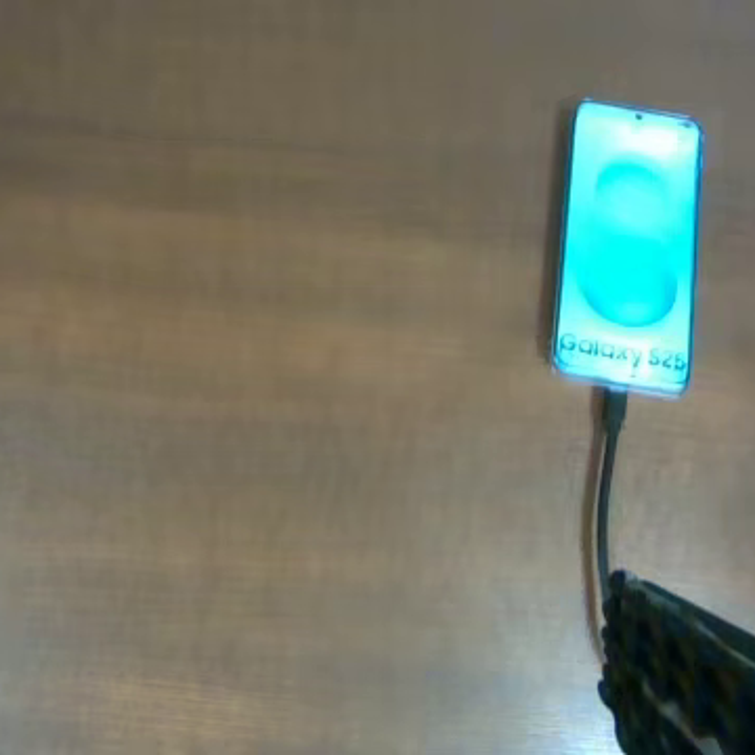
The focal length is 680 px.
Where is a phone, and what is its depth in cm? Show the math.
Position in the image: (634, 164)
Edges: (563, 242), (695, 254)
Apparent size = √((695 − 563)² + (254 − 242)²) = 133 px
Actual size ≈ 6.9 cm
Distance = focal length × actual size ÷ apparent size = 680 × 6.9 ÷ 133 = 35.3 cm
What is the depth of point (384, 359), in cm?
32.6
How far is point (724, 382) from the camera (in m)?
0.339
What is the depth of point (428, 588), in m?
0.308
